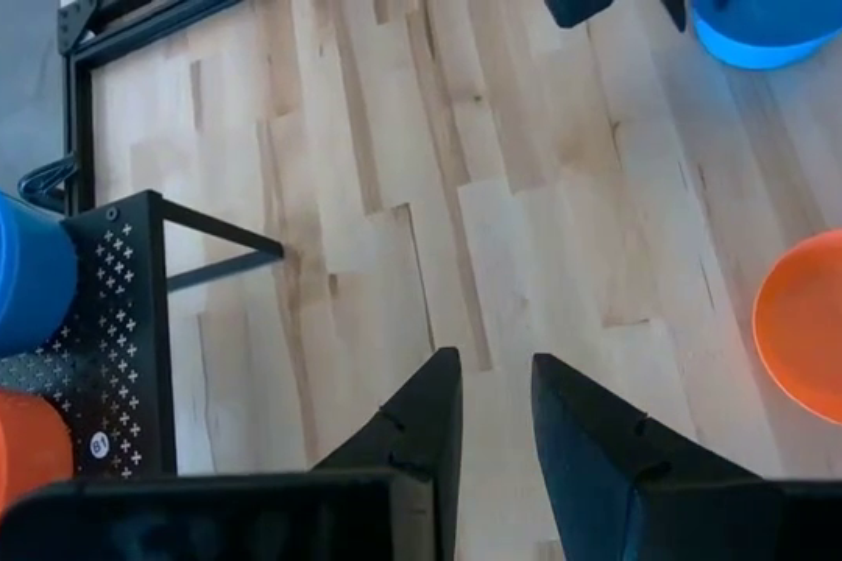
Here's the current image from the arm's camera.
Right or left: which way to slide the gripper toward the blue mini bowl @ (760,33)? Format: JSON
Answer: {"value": "right"}
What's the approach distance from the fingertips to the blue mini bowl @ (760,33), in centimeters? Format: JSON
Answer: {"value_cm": 28.3}
